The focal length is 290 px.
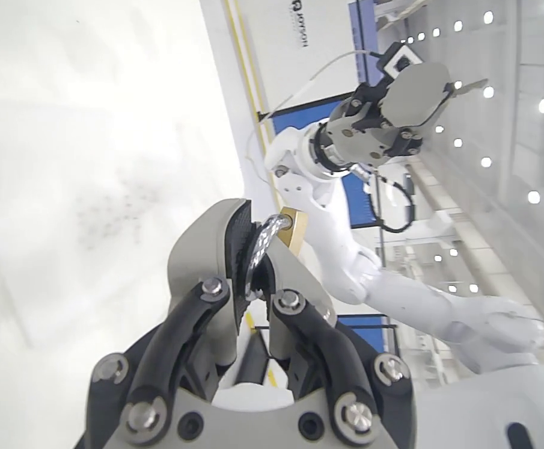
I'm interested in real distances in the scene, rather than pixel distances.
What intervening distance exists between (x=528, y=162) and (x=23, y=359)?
6.215 m

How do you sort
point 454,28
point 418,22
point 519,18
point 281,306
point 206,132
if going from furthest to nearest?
1. point 418,22
2. point 454,28
3. point 519,18
4. point 206,132
5. point 281,306

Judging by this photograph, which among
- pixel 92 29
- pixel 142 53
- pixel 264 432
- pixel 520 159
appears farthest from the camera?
pixel 520 159

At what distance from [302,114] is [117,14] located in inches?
114.34

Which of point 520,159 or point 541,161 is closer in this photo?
point 541,161

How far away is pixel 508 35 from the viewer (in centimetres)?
435.6

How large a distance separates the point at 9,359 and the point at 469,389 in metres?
0.522

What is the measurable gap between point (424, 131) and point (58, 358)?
1.239ft

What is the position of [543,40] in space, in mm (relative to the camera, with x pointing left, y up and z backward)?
(-3751, 2535, -3783)

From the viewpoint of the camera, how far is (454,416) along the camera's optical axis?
0.361 meters

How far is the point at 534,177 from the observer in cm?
450.1

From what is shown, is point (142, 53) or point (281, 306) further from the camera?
point (142, 53)

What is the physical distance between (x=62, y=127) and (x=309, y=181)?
296 millimetres

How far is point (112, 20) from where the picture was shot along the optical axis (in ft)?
1.088

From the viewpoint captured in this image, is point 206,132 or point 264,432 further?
point 206,132

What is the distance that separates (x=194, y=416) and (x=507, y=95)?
639.7 centimetres

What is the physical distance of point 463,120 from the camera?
5.859 m

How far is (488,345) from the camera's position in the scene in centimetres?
46.8

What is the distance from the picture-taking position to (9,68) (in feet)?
0.707

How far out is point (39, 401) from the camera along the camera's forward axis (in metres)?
0.220

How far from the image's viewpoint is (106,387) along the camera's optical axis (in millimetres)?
68

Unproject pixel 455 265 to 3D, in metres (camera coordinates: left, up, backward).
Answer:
(-3.737, -0.828, -5.933)

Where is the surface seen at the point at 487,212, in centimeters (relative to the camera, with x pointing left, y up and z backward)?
(-419.2, 23.8, -564.1)
